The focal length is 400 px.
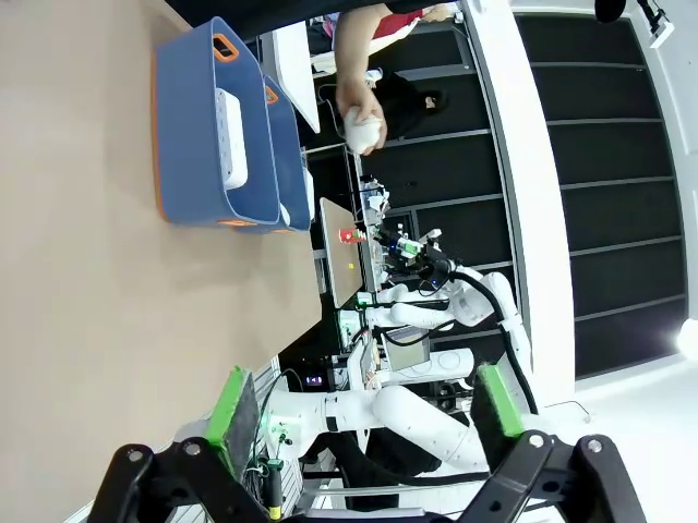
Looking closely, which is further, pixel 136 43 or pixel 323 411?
pixel 323 411

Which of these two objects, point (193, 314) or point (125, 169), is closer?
point (125, 169)

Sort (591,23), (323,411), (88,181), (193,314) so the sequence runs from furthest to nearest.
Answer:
(591,23) → (323,411) → (193,314) → (88,181)

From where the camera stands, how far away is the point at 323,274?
6.778 ft

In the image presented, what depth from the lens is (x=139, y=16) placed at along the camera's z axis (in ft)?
1.264

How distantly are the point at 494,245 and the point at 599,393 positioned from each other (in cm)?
218.3

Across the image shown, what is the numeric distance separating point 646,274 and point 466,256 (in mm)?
2352

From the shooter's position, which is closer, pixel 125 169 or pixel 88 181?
pixel 88 181

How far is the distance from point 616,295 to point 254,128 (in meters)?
4.759

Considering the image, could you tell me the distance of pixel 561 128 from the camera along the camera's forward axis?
13.099 ft

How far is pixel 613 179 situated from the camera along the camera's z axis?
3.902 m

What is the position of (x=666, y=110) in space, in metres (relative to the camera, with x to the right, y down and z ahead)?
(4.196, -2.070, 3.684)

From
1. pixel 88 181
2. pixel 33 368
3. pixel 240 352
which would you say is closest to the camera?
pixel 33 368

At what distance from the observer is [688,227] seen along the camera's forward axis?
3.658m

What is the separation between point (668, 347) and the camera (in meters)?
3.820

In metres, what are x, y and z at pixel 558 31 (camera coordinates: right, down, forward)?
(2.716, -3.055, 3.944)

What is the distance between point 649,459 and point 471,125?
404.8cm

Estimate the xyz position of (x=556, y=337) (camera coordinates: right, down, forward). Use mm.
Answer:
(2369, 795, 4032)

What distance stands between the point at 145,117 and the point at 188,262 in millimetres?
194

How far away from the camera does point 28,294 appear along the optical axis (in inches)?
9.17

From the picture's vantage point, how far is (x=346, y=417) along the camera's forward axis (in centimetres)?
95.1

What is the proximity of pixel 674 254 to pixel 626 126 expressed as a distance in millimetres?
1721

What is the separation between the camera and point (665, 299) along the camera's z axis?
382.2 cm
